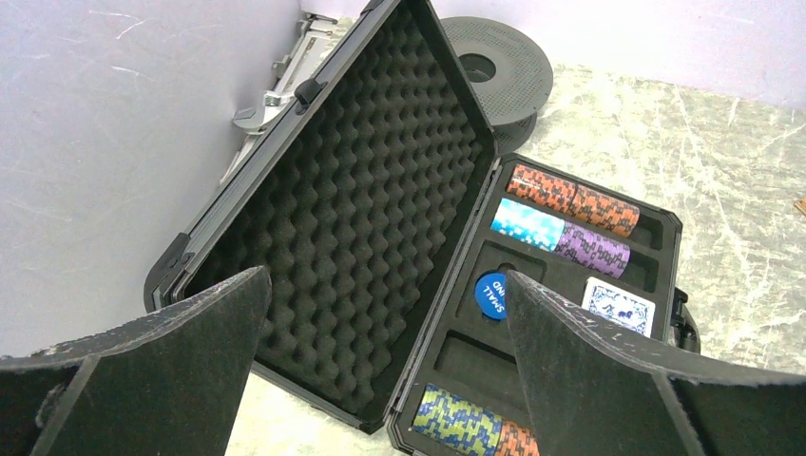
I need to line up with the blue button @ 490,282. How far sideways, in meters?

right by 0.096 meters

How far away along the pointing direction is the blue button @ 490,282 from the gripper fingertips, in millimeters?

144 millimeters

